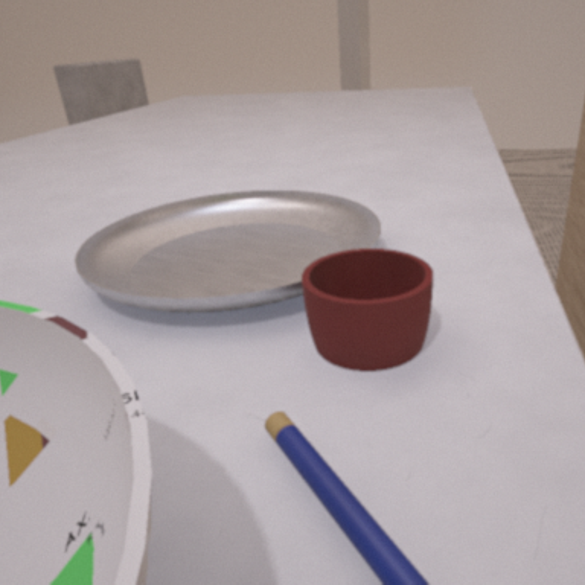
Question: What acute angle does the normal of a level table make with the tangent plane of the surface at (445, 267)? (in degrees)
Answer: 90°

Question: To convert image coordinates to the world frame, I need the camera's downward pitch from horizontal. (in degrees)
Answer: 26°

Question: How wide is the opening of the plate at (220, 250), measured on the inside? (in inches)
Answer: 8 in

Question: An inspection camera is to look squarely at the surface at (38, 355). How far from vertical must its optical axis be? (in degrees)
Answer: 64°

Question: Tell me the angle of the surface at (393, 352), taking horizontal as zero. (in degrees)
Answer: 81°

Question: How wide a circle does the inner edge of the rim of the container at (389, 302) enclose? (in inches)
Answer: 2 in

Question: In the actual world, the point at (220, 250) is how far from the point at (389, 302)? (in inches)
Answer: 8 in

